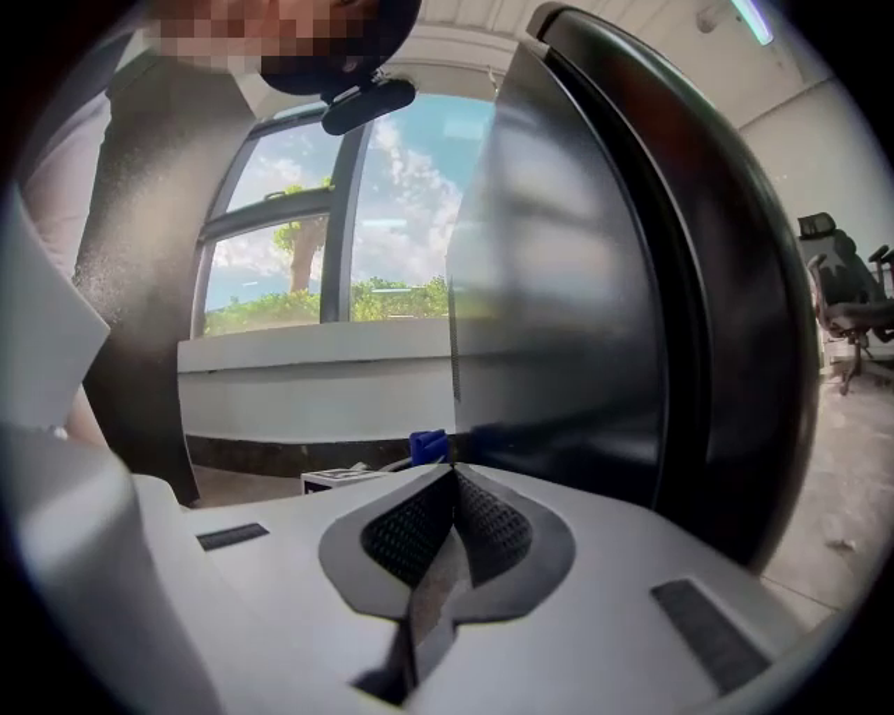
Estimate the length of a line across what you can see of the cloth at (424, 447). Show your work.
Actual size ≈ 5.9 cm
Endpoints: (410, 449), (449, 446)
Size in the image = sqrt((449 - 410)^2 + (449 - 446)^2) = 39 px
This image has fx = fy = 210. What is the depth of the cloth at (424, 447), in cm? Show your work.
Distance = focal length * actual size / size in the image = 210 * 5.9 / 39 = 31.8 cm
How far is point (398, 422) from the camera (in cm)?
50.0
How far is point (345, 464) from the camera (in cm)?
46.0
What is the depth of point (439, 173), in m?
0.887
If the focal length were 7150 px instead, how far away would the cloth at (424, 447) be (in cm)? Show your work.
Distance = focal length * actual size / size in the image = 7150 * 5.9 / 39 = 1081.7 cm
